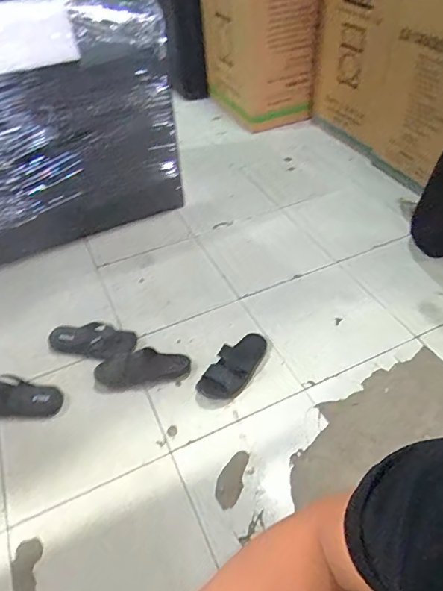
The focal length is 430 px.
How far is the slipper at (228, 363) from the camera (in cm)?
123.1
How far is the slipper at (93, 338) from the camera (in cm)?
133.2
